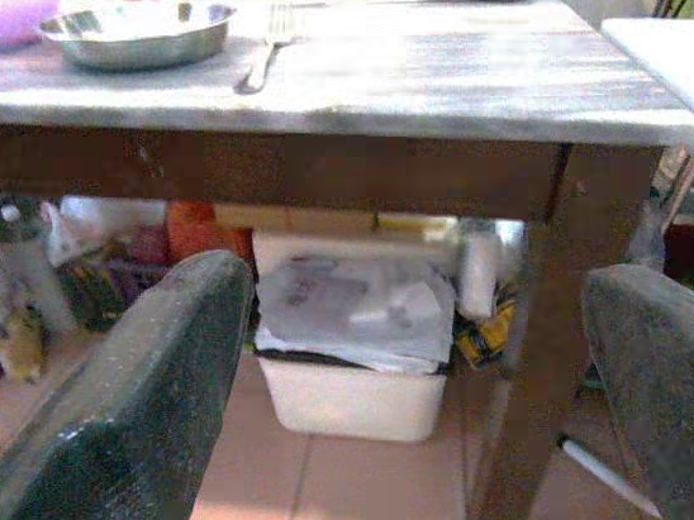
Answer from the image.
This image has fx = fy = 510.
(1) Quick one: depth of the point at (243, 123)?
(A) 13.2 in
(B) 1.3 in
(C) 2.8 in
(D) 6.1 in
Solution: (A)
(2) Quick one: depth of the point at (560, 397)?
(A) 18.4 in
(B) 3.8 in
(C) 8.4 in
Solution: (A)
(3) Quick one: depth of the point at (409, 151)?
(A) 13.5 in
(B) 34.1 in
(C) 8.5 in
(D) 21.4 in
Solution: (A)
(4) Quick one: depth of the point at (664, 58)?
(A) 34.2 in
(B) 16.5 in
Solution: (B)
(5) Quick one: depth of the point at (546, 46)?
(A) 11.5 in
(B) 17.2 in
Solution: (B)
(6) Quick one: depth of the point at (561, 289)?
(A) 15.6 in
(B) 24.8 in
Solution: (A)
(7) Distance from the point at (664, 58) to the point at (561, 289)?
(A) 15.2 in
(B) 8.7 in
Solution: (B)
